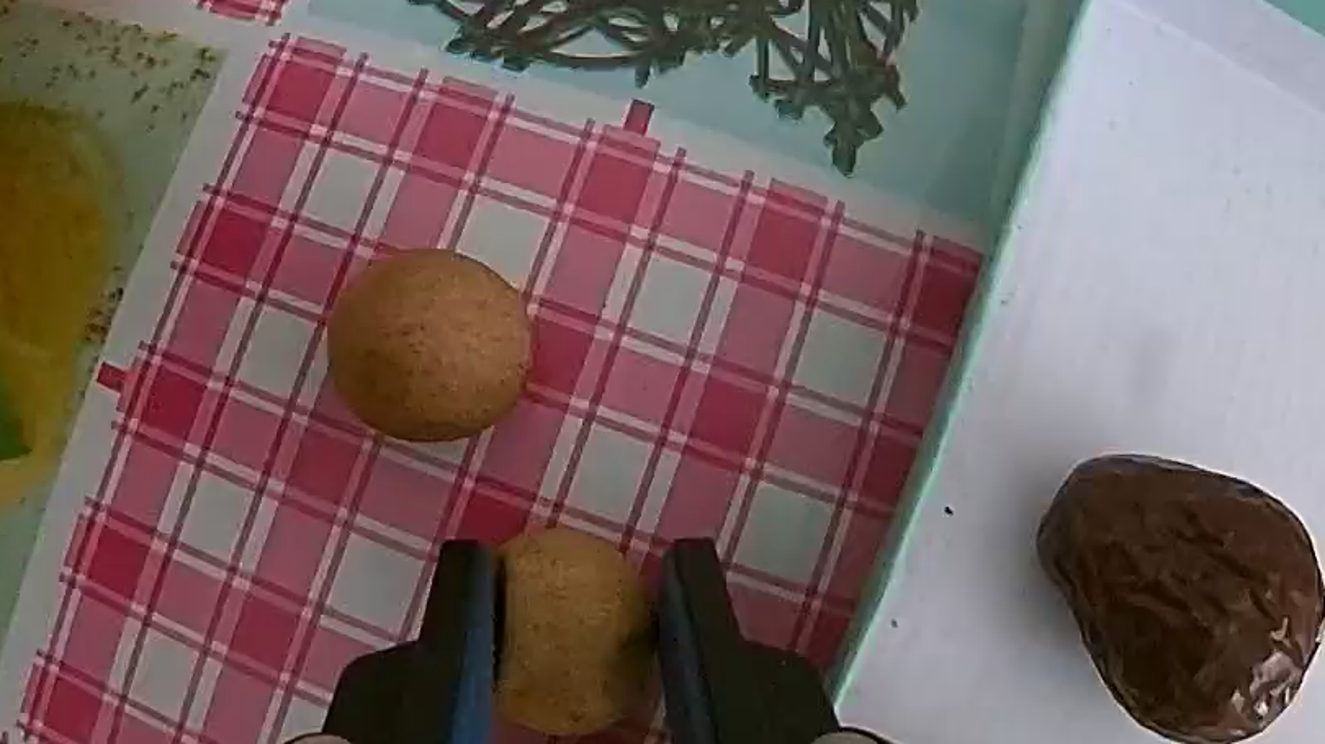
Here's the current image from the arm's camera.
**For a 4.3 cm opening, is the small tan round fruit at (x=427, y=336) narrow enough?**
yes

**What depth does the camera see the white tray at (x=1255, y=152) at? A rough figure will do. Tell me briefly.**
Around 14 cm.

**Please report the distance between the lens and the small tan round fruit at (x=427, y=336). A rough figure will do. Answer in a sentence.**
I'd estimate 12 cm.

